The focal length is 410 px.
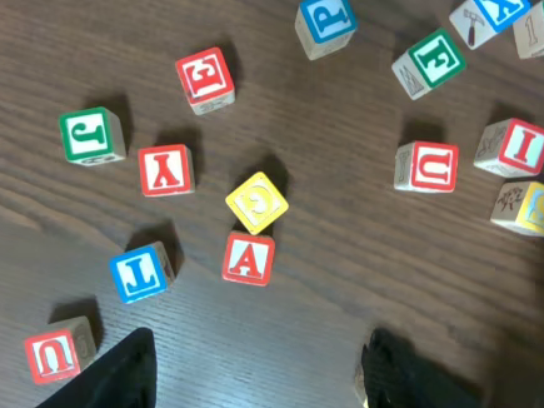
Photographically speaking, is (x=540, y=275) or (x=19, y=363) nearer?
(x=19, y=363)

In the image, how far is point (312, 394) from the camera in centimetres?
29.3

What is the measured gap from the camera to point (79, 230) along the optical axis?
281mm

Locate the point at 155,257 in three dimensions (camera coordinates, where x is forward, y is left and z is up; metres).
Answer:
(0.255, 0.074, -0.034)

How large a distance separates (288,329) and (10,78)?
0.869 feet

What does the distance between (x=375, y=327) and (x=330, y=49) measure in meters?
0.200

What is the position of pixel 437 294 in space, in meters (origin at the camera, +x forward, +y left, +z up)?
(0.298, -0.120, -0.066)

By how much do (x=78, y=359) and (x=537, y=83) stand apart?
0.372 m

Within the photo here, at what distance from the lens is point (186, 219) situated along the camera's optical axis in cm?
28.6

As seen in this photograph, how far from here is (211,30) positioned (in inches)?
11.29

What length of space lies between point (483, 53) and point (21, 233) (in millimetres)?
355

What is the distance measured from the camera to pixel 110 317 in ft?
0.927

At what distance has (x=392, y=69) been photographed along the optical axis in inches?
11.63

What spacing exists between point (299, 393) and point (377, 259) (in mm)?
112

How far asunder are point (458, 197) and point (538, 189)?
0.160 feet

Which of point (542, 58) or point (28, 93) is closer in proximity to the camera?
point (28, 93)

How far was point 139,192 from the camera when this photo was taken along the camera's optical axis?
0.931 ft

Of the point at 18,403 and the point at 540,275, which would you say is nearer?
the point at 18,403

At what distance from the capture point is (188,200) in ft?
0.939

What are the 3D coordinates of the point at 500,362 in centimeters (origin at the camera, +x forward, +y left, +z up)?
(30.2, -16.8, -11.7)

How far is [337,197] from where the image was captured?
29.3cm
